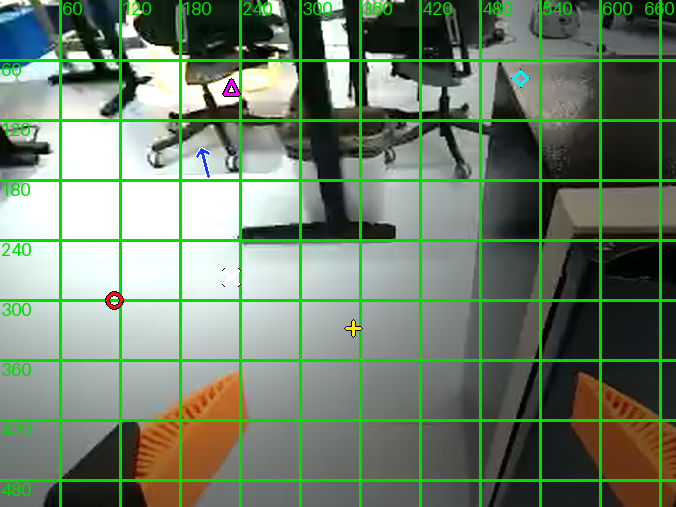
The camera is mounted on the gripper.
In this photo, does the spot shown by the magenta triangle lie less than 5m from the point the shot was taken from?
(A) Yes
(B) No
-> (A) Yes
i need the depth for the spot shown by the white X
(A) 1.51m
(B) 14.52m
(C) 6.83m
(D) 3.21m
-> (A) 1.51m
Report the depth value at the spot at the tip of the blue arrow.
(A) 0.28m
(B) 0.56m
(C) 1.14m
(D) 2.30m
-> (D) 2.30m
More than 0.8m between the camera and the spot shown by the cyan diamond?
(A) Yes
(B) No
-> (B) No
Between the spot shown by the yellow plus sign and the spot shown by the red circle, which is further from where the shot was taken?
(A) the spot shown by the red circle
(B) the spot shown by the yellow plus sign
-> (A) the spot shown by the red circle
